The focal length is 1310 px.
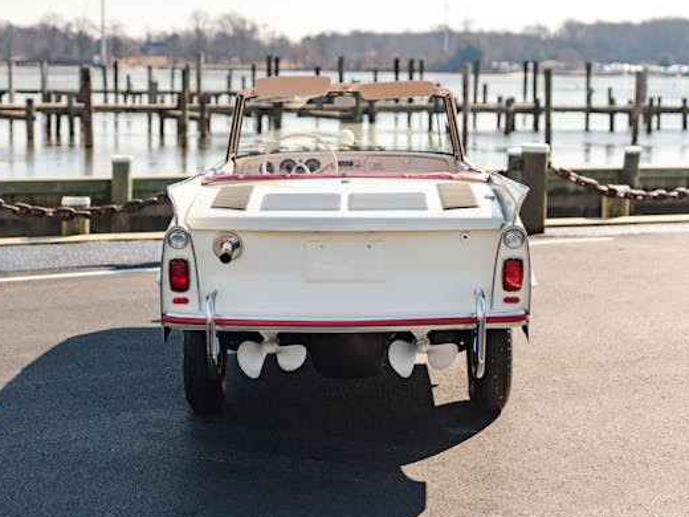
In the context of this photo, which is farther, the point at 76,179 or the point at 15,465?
the point at 76,179

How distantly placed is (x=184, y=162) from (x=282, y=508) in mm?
43728

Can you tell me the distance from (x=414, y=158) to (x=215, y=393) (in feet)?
7.36

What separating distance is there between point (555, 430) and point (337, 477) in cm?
131

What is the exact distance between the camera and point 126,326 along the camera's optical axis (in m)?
8.76

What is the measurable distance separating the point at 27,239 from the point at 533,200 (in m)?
5.36

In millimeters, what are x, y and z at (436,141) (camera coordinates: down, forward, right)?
(-727, 8124, 571)

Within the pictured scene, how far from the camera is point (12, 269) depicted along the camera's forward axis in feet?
36.9

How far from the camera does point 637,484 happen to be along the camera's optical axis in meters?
5.45

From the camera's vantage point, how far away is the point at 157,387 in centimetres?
708

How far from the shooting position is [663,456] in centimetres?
586

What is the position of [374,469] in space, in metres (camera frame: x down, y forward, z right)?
(0.91, 5.66, 0.13)

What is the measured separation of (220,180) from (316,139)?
1.36m

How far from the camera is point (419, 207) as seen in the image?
6.12 meters

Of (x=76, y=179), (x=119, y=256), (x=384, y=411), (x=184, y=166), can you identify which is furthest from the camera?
(x=184, y=166)

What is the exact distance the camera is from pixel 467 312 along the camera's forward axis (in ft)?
19.5

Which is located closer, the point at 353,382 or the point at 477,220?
the point at 477,220

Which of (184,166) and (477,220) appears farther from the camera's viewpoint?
(184,166)

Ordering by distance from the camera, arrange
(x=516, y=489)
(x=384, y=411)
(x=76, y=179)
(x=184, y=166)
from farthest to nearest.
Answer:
(x=184, y=166), (x=76, y=179), (x=384, y=411), (x=516, y=489)

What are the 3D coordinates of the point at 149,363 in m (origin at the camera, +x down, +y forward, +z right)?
(0.62, 7.68, -1.14)

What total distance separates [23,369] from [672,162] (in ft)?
149

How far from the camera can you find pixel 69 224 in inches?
531

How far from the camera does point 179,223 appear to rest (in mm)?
6022
